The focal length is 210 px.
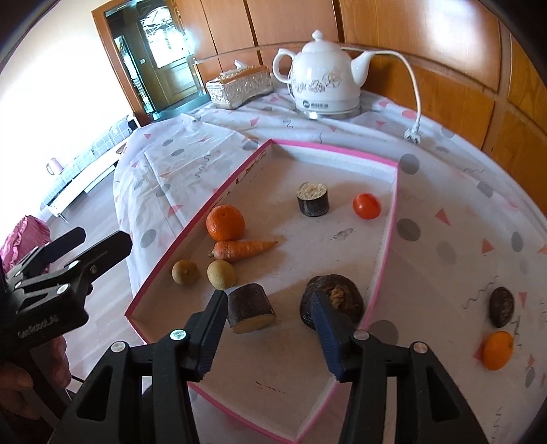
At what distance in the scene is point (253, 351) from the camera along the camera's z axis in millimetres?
155

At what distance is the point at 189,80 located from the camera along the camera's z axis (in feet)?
10.187

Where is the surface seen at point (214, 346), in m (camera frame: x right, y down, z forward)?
(-0.024, 0.048, 0.083)

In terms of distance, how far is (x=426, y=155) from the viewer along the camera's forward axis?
222mm

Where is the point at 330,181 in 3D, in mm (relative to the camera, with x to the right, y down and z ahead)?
(78, -72, 251)

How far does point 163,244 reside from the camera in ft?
0.811

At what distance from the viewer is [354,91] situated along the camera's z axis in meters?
0.319

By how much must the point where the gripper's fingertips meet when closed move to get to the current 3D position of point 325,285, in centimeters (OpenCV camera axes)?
(4.1, -0.2, 2.1)

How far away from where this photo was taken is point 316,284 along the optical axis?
0.515ft

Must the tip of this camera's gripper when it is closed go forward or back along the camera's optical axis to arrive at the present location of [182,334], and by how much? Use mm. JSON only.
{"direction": "back", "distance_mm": 55}

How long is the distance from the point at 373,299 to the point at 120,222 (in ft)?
1.408

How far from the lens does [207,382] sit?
0.143 metres

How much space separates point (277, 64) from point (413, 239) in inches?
18.35

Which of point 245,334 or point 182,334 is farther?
point 245,334

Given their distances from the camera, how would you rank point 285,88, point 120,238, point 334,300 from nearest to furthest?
point 120,238
point 334,300
point 285,88

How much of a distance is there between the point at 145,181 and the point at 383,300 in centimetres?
44.0

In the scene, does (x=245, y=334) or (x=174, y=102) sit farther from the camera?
(x=174, y=102)

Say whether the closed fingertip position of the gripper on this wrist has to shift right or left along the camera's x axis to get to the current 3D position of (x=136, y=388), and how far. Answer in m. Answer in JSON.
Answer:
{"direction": "left", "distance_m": 0.051}

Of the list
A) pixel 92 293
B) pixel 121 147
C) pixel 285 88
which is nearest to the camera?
pixel 285 88

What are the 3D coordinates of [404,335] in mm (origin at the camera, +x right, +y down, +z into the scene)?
(116, 83, 138)

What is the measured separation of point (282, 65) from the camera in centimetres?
53.0

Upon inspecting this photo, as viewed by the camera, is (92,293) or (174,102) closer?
(92,293)

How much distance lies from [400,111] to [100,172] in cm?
253.1

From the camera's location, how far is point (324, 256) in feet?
0.636

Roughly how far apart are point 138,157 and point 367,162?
54.4cm

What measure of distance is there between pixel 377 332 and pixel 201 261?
0.609 feet

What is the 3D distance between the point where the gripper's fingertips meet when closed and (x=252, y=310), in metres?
0.024
